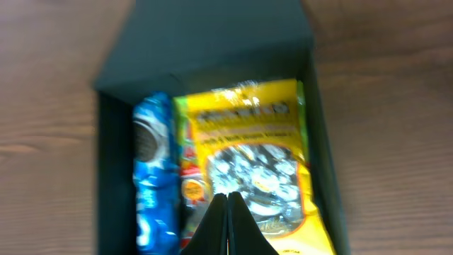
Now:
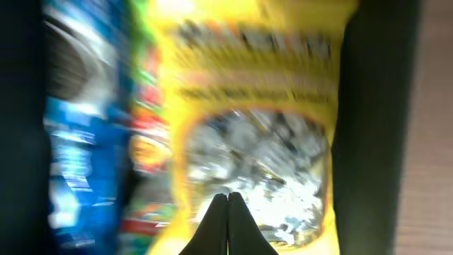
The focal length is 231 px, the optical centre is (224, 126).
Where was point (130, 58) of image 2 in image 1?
[178, 132]
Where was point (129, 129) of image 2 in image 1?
[181, 177]
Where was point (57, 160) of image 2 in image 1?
[140, 200]
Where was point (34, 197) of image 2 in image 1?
[127, 227]
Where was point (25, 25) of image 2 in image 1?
[124, 125]
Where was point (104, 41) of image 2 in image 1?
[164, 125]
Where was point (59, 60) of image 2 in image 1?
[141, 140]
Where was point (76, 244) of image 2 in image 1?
out of view
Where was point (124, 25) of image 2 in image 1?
[173, 115]
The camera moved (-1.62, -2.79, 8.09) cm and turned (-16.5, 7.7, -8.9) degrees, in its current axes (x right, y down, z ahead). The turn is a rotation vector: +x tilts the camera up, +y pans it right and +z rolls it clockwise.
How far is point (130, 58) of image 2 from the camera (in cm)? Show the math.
Same point in image 1: (178, 132)
Lens distortion: small
With the camera's turn undone = (178, 132) rotated by (16.5, -7.7, 8.9) degrees = (147, 53)
Shift in x = 147 - 130 = 17 px
Pixels from centre = 147 - 224 = -77 px
Depth = (focal length × move right - pixels from centre × move ahead) / shift = (231 × (-1.62) - (-77) × 8.09) / 17 = (-374.22 - (-622.93)) / 17 = 248.71 / 17 = 14.6 cm
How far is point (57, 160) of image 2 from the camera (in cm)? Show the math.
Same point in image 1: (140, 200)
Lens distortion: small
With the camera's turn undone = (140, 200) rotated by (16.5, -7.7, 8.9) degrees = (101, 117)
Shift in x = 101 - 57 = 44 px
Pixels from centre = 101 - 224 = -123 px
Depth = (focal length × move right - pixels from centre × move ahead) / shift = (231 × (-1.62) - (-123) × 8.09) / 44 = (-374.22 - (-995.07)) / 44 = 620.85 / 44 = 14.1 cm
